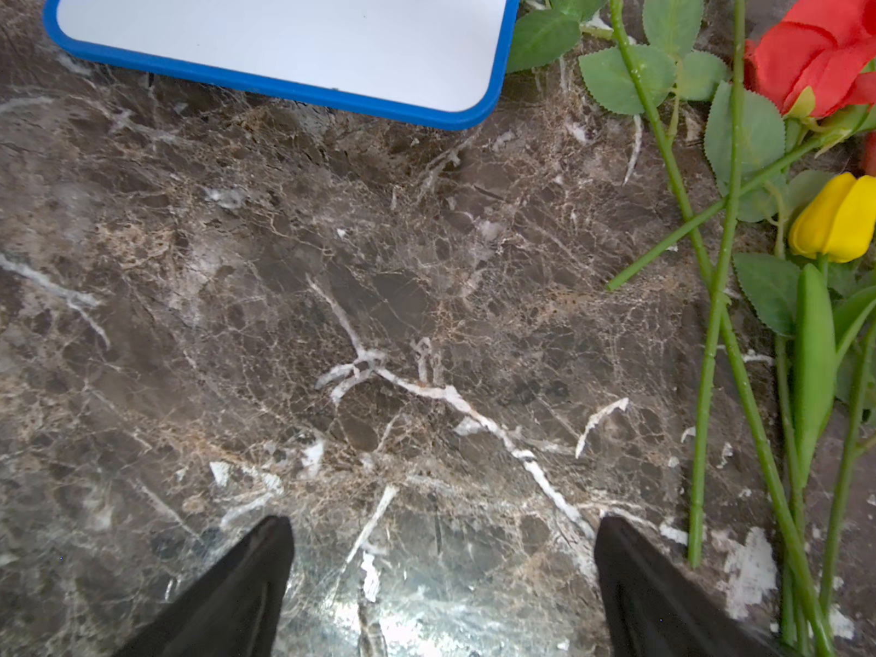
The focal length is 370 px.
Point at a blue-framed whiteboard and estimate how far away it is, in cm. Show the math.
Position in the image: (405, 60)
Edges: (115, 64), (506, 64)
Apparent size = 506 - 115 = 391 px
Actual size ≈ 17.5 cm
Distance from the camera = focal length * actual size / apparent size = 370 * 17.5 / 391 = 16.6 cm
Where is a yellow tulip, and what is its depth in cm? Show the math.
Position in the image: (832, 229)
Edges: (826, 254), (845, 173)
Apparent size = sqrt((845 - 826)^2 + (254 - 173)^2) = 83 px
Actual size ≈ 4.4 cm
Distance from the camera = focal length * actual size / apparent size = 370 * 4.4 / 83 = 19.6 cm
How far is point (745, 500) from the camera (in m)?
0.207
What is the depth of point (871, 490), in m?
0.223
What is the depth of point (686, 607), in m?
0.066
